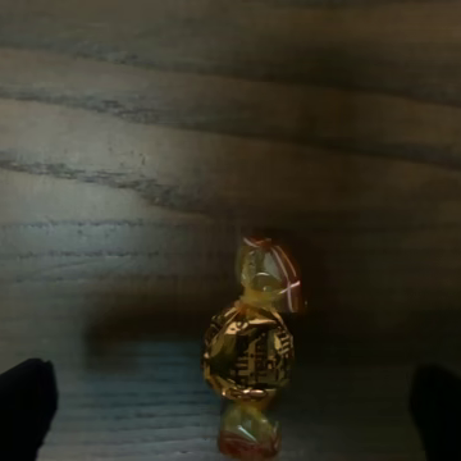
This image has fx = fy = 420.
### what's the in-plane offset to the gold candy near <251, 346> from the tool tip's line
Tell me briefly.
Shift 0.3 cm to the right and 0.4 cm up.

